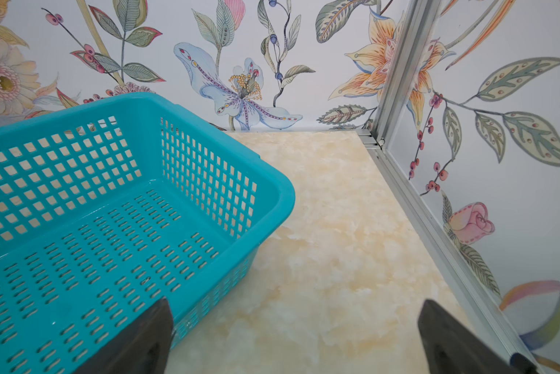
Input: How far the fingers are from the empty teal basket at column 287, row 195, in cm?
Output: 10.6
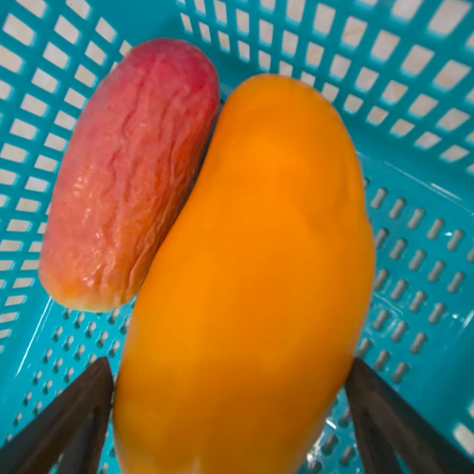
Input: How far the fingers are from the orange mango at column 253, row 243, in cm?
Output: 5.1
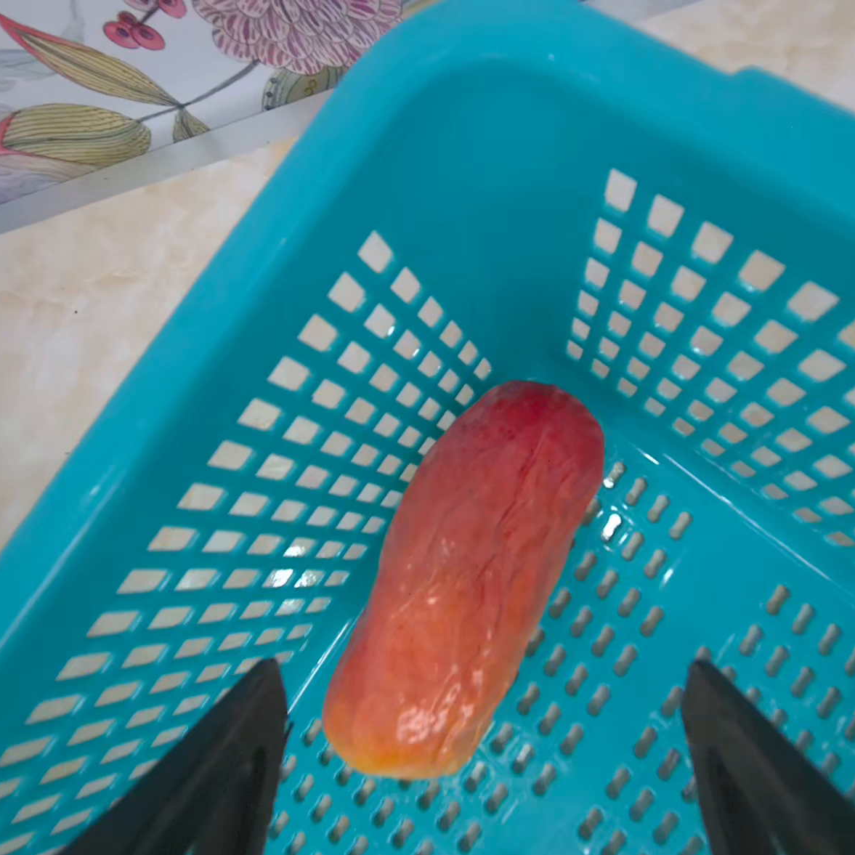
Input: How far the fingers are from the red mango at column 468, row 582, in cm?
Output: 3.6
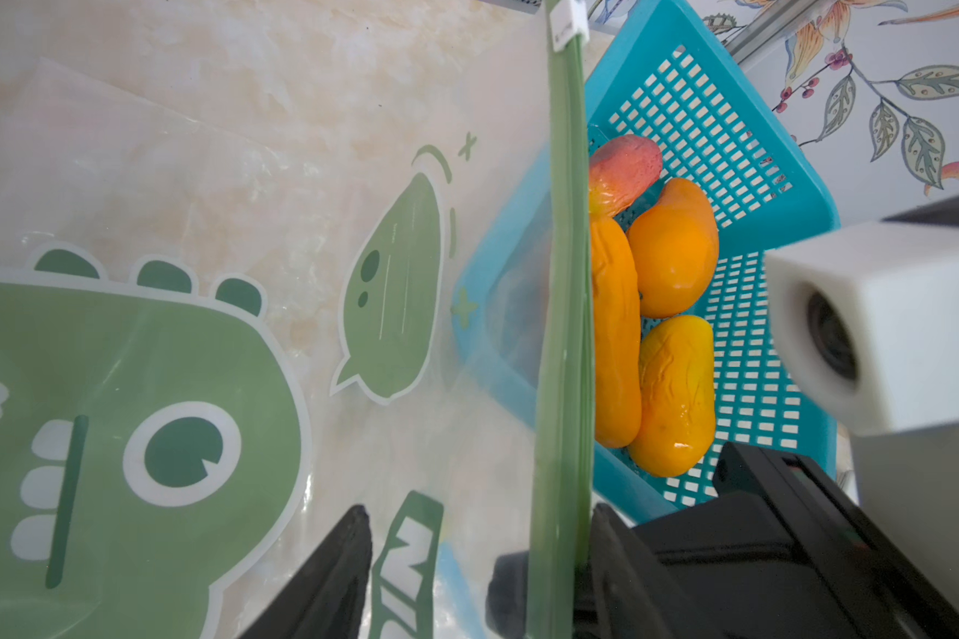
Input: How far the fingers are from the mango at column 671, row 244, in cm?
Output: 26.3
